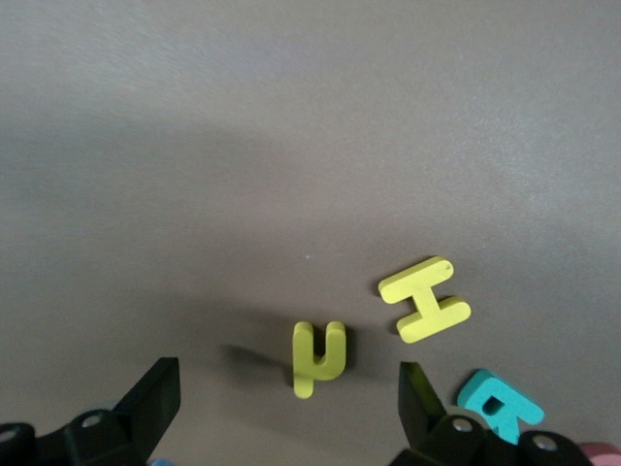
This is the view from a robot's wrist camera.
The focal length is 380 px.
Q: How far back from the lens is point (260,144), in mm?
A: about 152 millimetres
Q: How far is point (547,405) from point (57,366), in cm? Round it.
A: about 23 centimetres
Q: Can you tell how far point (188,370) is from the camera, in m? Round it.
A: about 0.17 metres
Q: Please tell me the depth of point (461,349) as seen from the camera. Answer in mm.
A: about 171 millimetres
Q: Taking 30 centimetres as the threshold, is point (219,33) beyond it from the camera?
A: no
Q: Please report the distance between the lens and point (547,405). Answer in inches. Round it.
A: about 7 inches
